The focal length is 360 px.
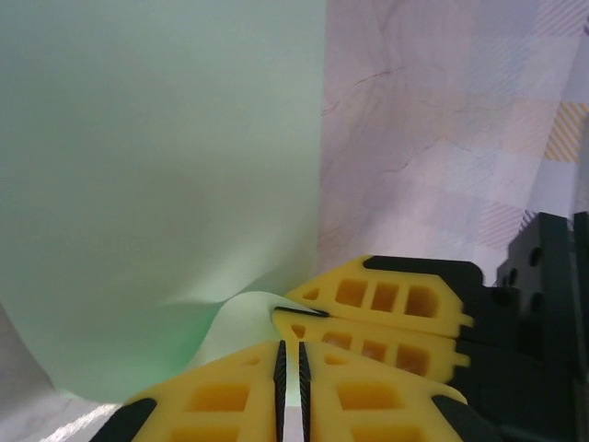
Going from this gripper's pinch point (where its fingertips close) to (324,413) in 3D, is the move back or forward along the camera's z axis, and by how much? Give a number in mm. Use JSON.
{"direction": "back", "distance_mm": 35}

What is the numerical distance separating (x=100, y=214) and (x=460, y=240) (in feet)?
1.002

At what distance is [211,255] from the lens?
10.6cm

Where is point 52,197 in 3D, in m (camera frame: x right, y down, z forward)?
(-0.047, -0.005, 0.071)

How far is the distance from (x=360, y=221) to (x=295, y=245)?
0.147 ft

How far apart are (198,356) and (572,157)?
656 millimetres

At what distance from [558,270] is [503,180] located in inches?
12.09

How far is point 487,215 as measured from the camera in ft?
1.190

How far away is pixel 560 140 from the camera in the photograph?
55.6 centimetres

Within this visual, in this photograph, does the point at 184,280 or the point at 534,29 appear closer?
the point at 184,280

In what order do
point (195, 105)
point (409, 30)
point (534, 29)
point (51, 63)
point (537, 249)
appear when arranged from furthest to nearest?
point (534, 29) → point (409, 30) → point (537, 249) → point (195, 105) → point (51, 63)

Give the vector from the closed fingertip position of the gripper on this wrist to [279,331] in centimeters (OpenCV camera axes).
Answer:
(-0.4, 0.3, 3.2)

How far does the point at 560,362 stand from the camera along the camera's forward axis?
94 mm

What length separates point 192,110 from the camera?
0.088m

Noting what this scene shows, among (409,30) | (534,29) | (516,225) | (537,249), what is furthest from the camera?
(516,225)

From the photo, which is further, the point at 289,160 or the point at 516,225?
the point at 516,225

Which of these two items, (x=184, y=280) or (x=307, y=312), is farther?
(x=307, y=312)

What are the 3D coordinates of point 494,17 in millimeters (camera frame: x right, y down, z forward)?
(124, -124, 216)

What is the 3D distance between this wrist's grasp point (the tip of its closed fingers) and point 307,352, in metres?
0.014

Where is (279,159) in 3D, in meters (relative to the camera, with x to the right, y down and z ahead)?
(-0.003, -0.020, 0.115)

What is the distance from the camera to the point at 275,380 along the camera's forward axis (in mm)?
69

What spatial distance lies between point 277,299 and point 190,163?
59 mm

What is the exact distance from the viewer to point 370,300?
0.120 m

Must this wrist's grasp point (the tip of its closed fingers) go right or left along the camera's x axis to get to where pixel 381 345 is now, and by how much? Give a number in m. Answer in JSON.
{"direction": "right", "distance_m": 0.027}

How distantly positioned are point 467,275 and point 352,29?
0.090 m

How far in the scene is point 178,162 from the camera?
0.089 m

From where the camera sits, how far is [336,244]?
0.158 meters
